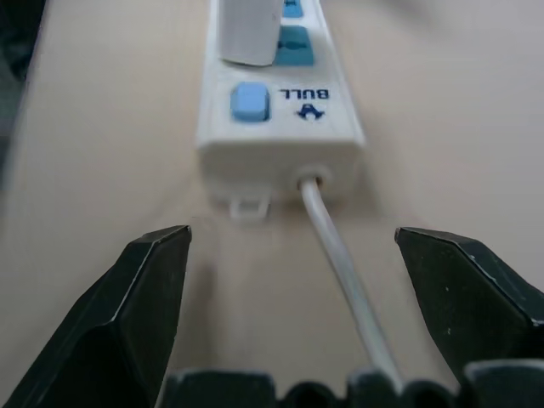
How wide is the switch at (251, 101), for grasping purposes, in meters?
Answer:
0.013 m.
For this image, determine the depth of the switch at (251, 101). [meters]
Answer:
0.113 m.
